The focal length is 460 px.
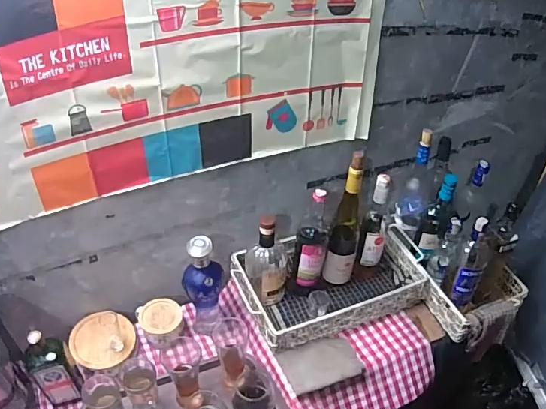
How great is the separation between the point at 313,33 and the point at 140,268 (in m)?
0.620

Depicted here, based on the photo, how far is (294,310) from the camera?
3.425ft

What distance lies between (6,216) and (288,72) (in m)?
0.601

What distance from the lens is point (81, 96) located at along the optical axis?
72.1 cm

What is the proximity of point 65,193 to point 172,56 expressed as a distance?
0.323 metres

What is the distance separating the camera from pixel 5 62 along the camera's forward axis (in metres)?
0.623

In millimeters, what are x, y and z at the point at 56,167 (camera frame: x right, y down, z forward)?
(-389, -78, 778)

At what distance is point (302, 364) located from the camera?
3.059 ft

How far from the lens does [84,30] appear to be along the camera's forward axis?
0.659 metres

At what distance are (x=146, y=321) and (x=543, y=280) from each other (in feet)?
3.317

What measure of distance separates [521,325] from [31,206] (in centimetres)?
127.4

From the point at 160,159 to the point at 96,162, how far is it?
0.397 feet

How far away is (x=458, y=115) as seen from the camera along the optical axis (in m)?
1.152

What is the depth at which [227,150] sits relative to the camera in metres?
0.913

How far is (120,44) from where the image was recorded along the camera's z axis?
2.306 ft

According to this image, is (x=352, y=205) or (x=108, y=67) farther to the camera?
(x=352, y=205)

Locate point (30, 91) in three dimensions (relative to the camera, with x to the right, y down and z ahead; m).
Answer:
(-0.385, -0.199, 0.666)

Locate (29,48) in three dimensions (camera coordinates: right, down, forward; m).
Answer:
(-0.374, -0.263, 0.630)

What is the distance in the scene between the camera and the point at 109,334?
0.935 metres
